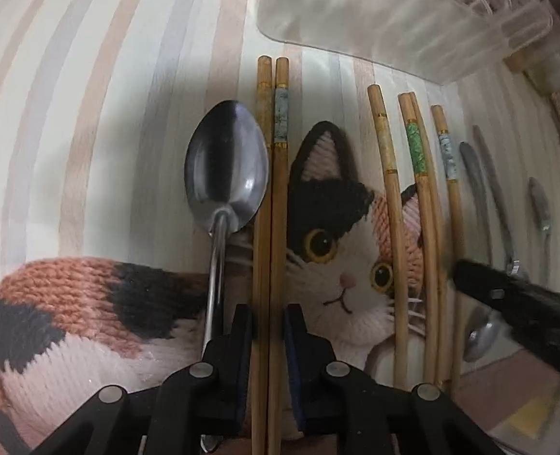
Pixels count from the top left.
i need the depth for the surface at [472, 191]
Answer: 169 mm
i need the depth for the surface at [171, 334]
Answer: 117 mm
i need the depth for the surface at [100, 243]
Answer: 113 mm
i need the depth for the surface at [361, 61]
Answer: 159 mm
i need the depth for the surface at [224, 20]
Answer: 137 mm
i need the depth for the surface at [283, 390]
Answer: 127 mm
